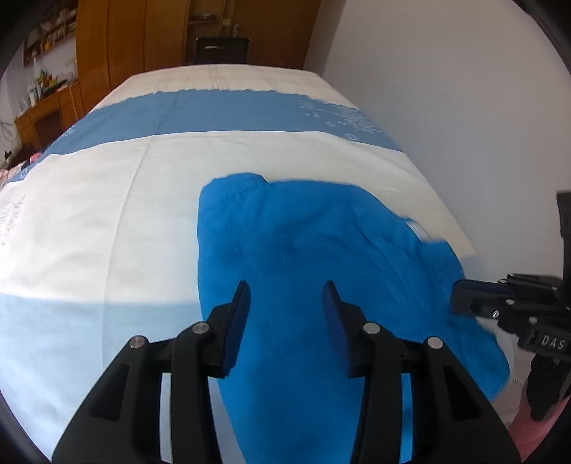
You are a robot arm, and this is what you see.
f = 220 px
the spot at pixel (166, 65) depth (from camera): 1242 millimeters
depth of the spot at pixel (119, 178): 267 millimeters
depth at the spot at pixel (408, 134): 997 millimeters
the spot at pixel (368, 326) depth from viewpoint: 77 millimeters
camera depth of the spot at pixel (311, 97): 621 millimeters
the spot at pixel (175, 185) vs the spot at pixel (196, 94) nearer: The spot at pixel (175, 185)
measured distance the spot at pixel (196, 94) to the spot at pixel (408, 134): 1073 millimeters
